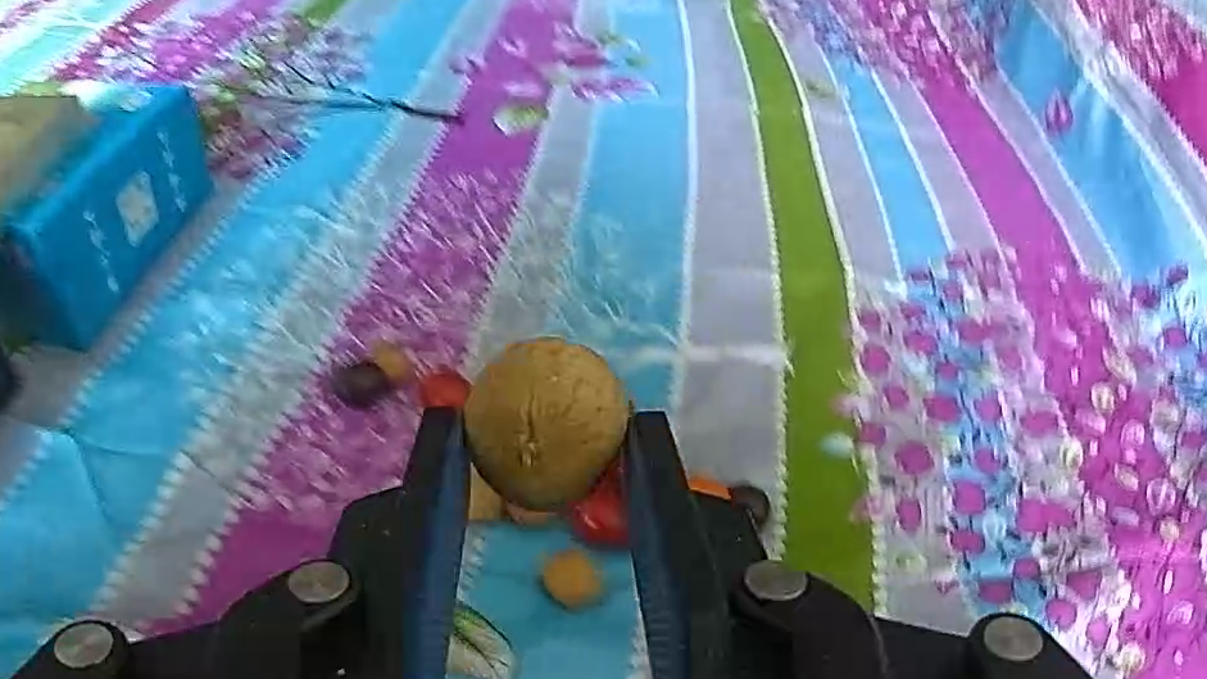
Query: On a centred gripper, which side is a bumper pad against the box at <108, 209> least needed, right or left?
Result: right
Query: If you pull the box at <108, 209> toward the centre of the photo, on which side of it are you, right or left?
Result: right
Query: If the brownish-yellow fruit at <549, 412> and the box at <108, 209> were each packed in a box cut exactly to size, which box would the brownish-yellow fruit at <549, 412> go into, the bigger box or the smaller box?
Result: the smaller box
